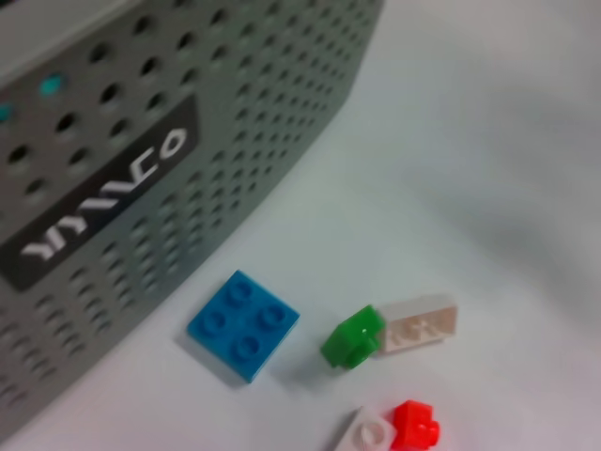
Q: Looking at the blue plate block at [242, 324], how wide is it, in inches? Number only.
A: 1.2
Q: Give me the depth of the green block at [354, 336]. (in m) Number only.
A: 0.199
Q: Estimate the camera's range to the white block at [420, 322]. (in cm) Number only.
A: 22.7
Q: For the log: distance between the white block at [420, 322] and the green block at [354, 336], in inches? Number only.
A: 1.6
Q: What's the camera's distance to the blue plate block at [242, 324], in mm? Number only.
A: 217
